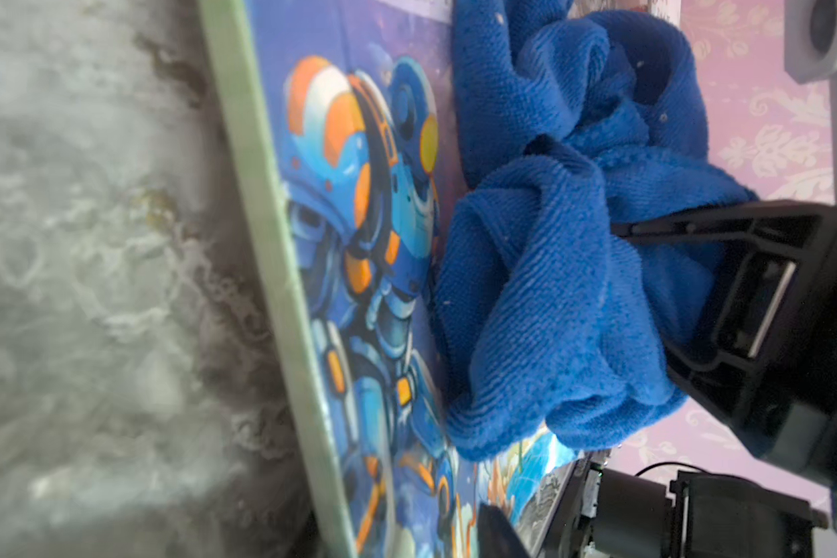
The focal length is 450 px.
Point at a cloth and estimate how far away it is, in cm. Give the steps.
Position in the image: (580, 105)
Edges: (579, 449), (610, 11)
Span in pixels = sqrt((610 - 579)^2 + (449 - 11)^2) = 439 px
True span: about 14.6 cm
Depth = focal length * true span / span in pixels = 450 * 14.6 / 439 = 15.0 cm
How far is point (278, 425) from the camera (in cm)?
9.2
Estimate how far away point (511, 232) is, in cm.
11.3
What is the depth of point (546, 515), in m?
0.308
